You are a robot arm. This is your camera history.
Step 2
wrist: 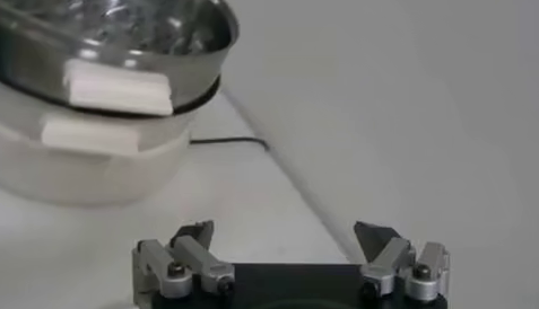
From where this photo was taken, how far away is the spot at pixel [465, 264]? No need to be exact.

443 mm or so.

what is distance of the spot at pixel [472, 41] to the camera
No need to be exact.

Estimated at 411 mm.

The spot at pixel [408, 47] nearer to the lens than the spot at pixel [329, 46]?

yep

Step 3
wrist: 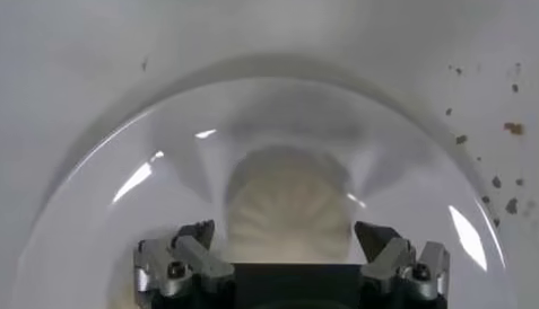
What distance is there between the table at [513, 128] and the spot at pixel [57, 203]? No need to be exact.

roughly 315 mm

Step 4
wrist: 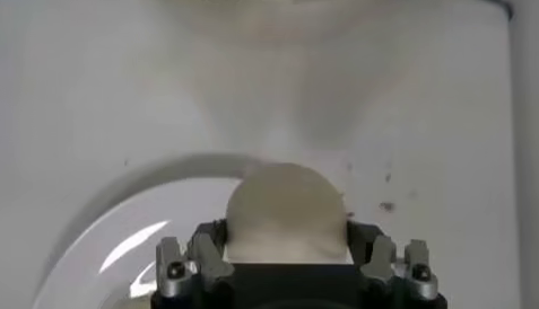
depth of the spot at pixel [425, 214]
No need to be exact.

I'd estimate 408 mm.

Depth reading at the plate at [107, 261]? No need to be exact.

Somewhere near 350 mm.

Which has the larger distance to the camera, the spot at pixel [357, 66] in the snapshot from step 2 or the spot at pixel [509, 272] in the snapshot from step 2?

The spot at pixel [357, 66] in the snapshot from step 2 is more distant.

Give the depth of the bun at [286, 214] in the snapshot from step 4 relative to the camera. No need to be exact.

It's about 221 mm away.

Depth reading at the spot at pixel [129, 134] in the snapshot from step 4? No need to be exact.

Roughly 374 mm from the viewpoint.

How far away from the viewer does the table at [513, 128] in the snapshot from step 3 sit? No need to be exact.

That's 269 mm.

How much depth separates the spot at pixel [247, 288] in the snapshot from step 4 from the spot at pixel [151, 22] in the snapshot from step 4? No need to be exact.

240 mm farther.

